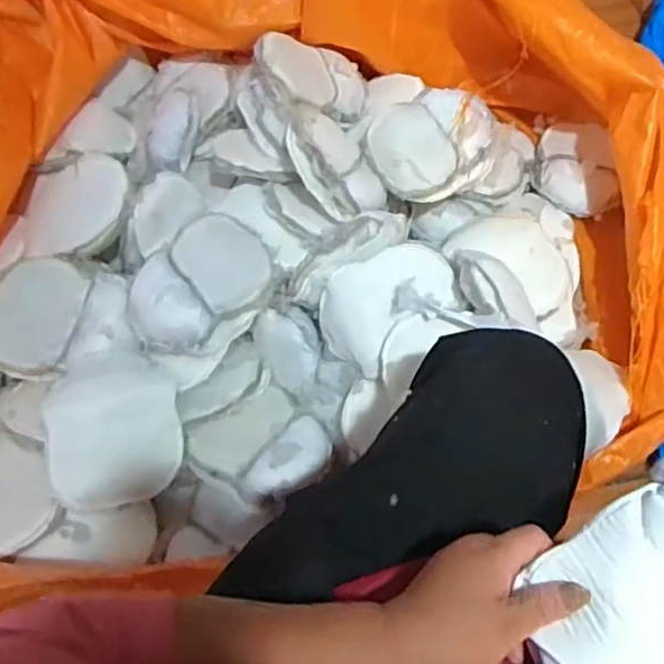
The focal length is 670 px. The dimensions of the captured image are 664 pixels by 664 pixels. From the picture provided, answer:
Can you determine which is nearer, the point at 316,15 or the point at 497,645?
the point at 497,645

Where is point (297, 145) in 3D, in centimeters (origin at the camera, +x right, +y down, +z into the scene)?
(-4.1, -23.5, 83.5)

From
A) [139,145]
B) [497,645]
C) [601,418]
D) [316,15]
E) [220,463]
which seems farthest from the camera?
[139,145]

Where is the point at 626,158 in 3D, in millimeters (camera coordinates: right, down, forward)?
(377, -222, 812)

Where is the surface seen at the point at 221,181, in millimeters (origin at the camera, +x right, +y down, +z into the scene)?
(-164, -230, 1024)

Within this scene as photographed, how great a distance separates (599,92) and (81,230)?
0.689 meters

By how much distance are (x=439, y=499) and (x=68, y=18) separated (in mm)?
879

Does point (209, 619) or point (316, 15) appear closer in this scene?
point (209, 619)

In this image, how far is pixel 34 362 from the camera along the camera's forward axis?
2.726 ft

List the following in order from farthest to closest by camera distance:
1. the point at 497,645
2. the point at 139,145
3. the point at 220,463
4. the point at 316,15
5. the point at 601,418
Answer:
the point at 139,145
the point at 316,15
the point at 220,463
the point at 601,418
the point at 497,645

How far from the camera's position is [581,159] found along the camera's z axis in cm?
96.3

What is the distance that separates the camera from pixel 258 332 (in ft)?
2.851

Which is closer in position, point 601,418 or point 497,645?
point 497,645

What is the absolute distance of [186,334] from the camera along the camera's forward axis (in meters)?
0.811

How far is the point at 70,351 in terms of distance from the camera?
2.756 ft

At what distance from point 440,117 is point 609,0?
54.2cm

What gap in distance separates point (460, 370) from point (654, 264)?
0.356 meters

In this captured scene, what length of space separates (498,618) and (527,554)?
0.051 metres

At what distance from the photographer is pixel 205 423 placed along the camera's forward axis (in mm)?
863

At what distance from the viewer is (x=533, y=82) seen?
1047 mm

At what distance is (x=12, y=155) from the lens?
3.019 ft

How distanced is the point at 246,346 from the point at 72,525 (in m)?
0.274

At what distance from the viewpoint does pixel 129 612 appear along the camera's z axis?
0.424m
